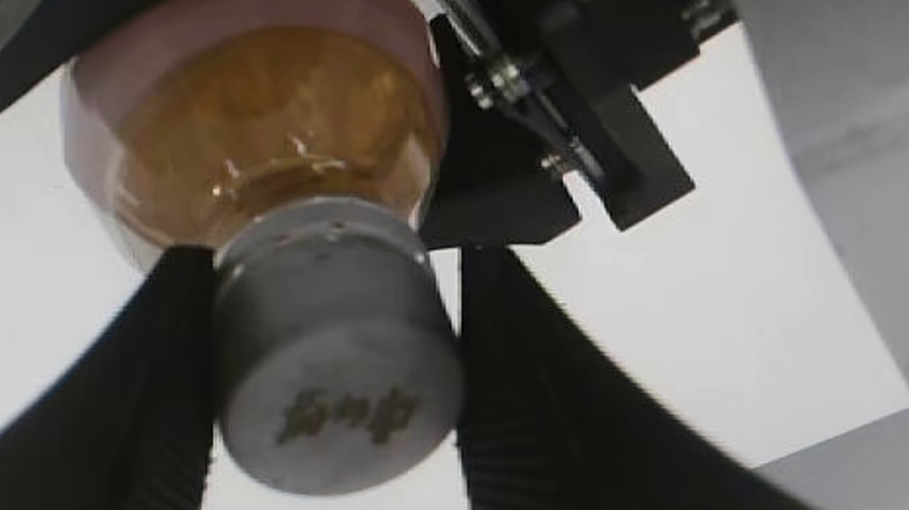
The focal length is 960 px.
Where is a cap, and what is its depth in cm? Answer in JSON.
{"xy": [339, 362], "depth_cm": 10.4}
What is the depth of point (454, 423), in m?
0.112
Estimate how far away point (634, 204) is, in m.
0.199
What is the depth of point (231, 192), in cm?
12.7
